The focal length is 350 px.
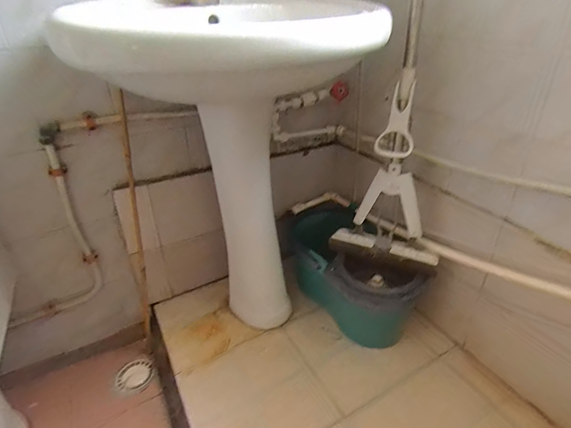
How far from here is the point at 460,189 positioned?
2.570ft

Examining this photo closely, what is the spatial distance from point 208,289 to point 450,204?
30.14 inches

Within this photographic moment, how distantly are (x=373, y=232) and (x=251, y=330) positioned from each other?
0.43 metres

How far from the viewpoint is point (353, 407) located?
2.633 feet

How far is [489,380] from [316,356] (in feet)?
1.34

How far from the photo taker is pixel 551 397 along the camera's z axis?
0.73 meters

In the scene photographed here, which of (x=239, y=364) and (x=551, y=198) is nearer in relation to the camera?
(x=551, y=198)

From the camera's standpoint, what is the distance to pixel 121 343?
3.581 feet

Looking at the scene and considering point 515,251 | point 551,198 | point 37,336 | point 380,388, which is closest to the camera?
point 551,198

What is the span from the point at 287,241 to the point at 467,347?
607 mm

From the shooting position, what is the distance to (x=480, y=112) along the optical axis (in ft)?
2.29

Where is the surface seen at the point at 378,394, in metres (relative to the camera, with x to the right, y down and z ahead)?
(0.218, 0.420, 0.822)

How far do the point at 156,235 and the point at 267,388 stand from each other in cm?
50.1

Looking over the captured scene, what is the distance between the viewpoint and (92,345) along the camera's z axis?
41.41 inches

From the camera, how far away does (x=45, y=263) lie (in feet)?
2.88

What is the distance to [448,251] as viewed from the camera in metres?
0.80

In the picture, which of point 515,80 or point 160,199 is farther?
point 160,199

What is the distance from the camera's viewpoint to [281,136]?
103.0cm

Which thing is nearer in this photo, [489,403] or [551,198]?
[551,198]

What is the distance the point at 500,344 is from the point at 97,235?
1.02 meters

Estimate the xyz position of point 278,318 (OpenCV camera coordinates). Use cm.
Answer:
(-1.8, 29.2, 98.6)

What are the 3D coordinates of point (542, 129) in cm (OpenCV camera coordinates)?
(45.8, -15.1, 61.0)

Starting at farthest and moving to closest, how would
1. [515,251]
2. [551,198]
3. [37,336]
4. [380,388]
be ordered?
[37,336] > [380,388] > [515,251] > [551,198]
